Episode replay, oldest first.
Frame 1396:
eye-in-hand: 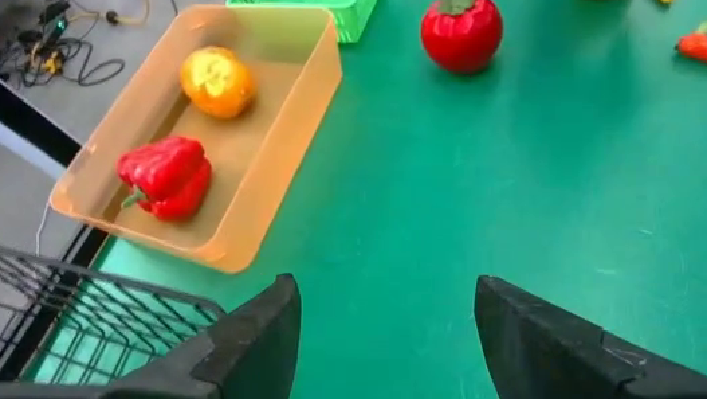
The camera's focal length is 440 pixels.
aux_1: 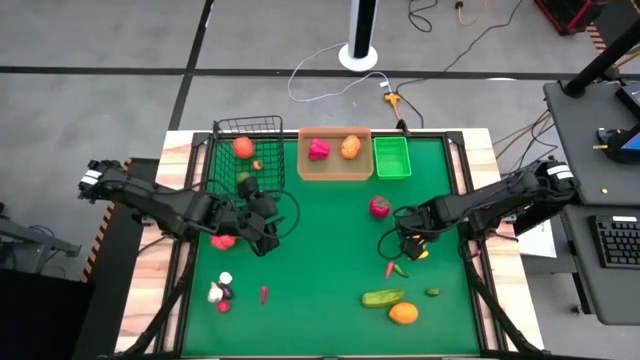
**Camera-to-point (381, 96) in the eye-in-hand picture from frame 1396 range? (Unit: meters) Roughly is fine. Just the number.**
0.42

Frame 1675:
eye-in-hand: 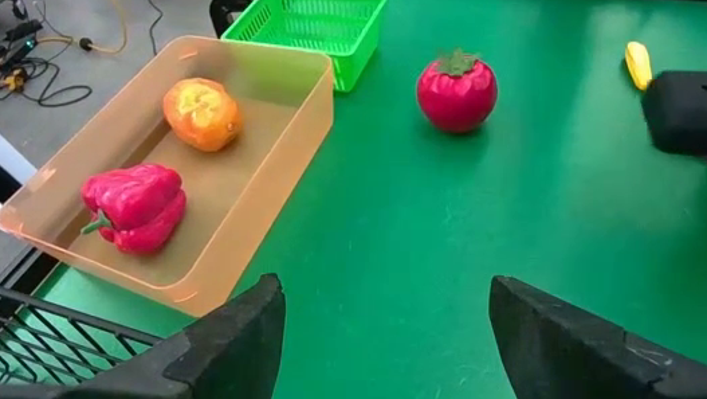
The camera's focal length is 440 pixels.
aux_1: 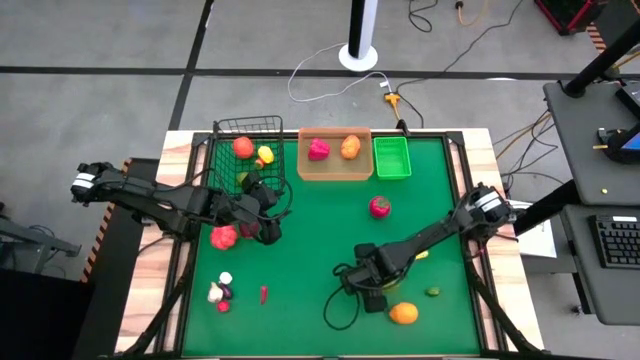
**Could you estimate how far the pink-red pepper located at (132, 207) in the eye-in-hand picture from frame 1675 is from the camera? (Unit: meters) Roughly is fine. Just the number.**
0.33

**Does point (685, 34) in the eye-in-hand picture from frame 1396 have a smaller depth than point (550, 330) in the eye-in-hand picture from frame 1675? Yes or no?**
No

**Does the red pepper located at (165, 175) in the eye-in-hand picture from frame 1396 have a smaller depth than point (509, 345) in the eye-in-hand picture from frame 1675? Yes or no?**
No

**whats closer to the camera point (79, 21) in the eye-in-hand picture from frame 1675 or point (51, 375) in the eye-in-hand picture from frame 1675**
point (51, 375) in the eye-in-hand picture from frame 1675

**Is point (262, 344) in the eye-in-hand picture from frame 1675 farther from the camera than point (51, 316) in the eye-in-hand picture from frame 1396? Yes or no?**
No

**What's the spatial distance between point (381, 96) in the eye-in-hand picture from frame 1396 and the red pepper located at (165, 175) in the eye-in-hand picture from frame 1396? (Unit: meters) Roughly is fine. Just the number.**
0.21

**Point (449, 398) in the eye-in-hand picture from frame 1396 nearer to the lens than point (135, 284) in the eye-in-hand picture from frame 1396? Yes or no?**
No

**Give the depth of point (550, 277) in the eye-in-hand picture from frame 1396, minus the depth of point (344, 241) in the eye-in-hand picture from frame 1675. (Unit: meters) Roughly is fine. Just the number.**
-0.06

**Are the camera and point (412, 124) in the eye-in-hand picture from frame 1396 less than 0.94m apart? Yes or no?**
Yes

